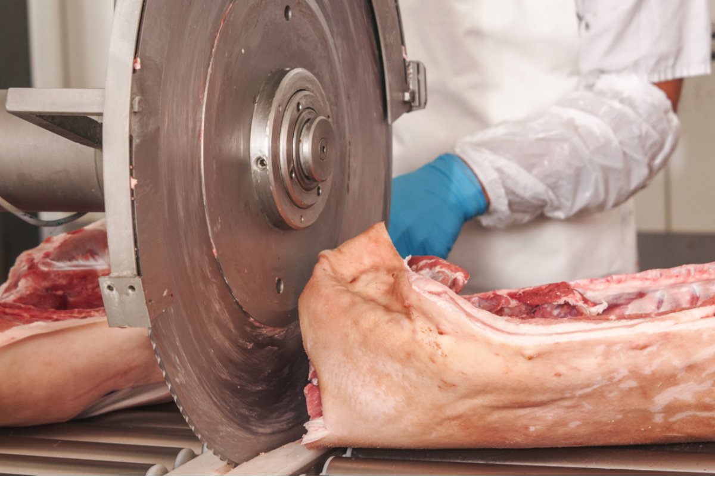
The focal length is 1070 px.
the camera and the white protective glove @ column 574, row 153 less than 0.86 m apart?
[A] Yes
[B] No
[B] No
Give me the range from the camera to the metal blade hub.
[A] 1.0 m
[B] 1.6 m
[A] 1.0 m
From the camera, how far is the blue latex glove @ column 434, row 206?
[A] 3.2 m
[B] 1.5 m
[B] 1.5 m
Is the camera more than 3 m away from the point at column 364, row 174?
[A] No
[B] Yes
[A] No
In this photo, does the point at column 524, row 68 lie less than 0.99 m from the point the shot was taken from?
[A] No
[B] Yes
[A] No
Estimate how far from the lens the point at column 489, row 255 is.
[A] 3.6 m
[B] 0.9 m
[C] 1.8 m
[C] 1.8 m
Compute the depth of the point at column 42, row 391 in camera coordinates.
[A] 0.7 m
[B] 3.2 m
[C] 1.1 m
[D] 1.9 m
[C] 1.1 m
